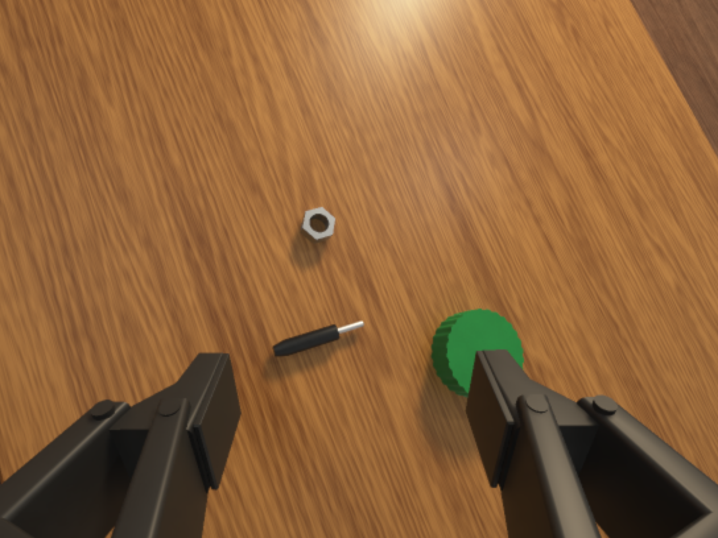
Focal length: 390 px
i need the depth for the cap @ (467, 339)
Measure in cm. Roughly is fine. Spell it out.
Answer: Twenty-four centimetres.
The nut @ (321, 216) — depth? Measure in cm. Roughly is fine. Spell it out.
Answer: Twenty-five centimetres.
Depth to the plug @ (312, 339), please. Measure in cm. Roughly is fine. Spell it out.
Answer: Twenty-three centimetres.
What's the as-the-crow-flies distance from the plug @ (312, 339) to the cap @ (467, 339)? Measure in cm. Roughly is fine. Spell it out.
Answer: Ten centimetres.
What's the depth of the surface at (269, 133) in this frame? Measure in cm. Roughly is fine. Spell it out.
Answer: Twenty-six centimetres.
Estimate depth: the surface at (432, 426). Measure in cm. Roughly is fine. Spell it out.
Answer: Twenty-five centimetres.
Is the surface at (574, 355) further back in the scene than the surface at (137, 57)?
Answer: Yes.
